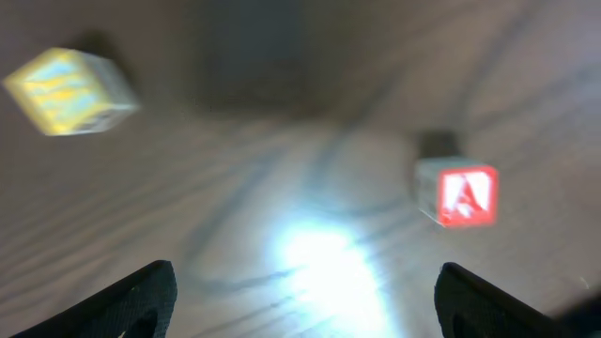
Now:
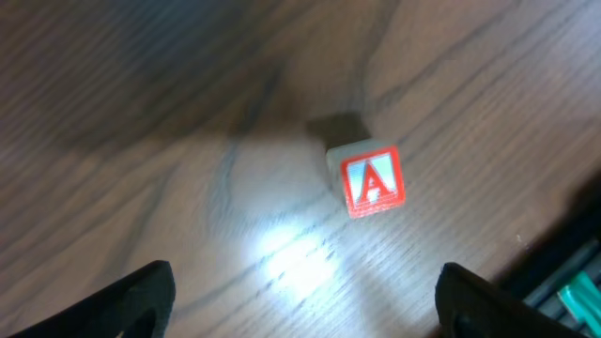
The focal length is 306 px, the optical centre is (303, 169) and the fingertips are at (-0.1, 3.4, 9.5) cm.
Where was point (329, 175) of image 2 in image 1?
[414, 182]
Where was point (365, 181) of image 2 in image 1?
[460, 195]
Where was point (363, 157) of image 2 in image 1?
[463, 172]
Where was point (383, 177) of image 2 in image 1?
[477, 195]
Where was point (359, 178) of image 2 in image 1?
[454, 191]
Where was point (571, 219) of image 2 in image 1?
out of view
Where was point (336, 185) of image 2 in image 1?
[424, 193]
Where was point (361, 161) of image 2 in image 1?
[459, 175]
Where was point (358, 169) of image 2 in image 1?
[455, 182]
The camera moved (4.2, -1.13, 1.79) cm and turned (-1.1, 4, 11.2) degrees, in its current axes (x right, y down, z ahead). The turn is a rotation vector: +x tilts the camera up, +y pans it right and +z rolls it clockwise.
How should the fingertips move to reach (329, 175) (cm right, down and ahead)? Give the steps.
Same point in image 1: (414, 182)
Lens distortion: small
With the camera's turn undone = (414, 182) rotated by (1.1, -4, -11.2) degrees = (390, 157)
Shift in x = 390 − 329 = 61 px
Pixels from centre = 390 − 303 = 87 px
Depth = (focal length × move right − pixels from centre × move ahead) / shift = (306 × 4.2 − 87 × 1.79) / 61 = (1285.2 − 155.73) / 61 = 1129.47 / 61 = 18.5 cm
Right of the camera = (x − centre x) × depth / focal length = (329 − 303) × 18.5 / 306 = 1.6 cm
Down from the camera = (y − centre y) × depth / focal length = (175 − 169) × 18.5 / 306 = 0.4 cm
Offset = (right, down, depth) − fingertips = (1.6, 0.4, 18.5) − (-0.1, 3.4, 9.5) = (1.7, -3.0, 9.0) cm
Between the fingers? no
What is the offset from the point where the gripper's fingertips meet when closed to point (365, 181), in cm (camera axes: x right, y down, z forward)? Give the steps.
Same point in image 1: (460, 195)
Lens distortion: small
With the camera's turn undone = (460, 195) rotated by (1.1, -4, -11.2) degrees = (435, 160)
Shift in x = 435 − 365 = 70 px
Pixels from centre = 435 − 303 = 132 px
Depth = (focal length × move right − pixels from centre × move ahead) / shift = (306 × 4.2 − 132 × 1.79) / 70 = (1285.2 − 236.28) / 70 = 1048.92 / 70 = 15.0 cm
Right of the camera = (x − centre x) × depth / focal length = (365 − 303) × 15.0 / 306 = 3.0 cm
Down from the camera = (y − centre y) × depth / focal length = (181 − 169) × 15.0 / 306 = 0.6 cm
Offset = (right, down, depth) − fingertips = (3.0, 0.6, 15.0) − (-0.1, 3.4, 9.5) = (3.1, -2.8, 5.5) cm
Between the fingers? no
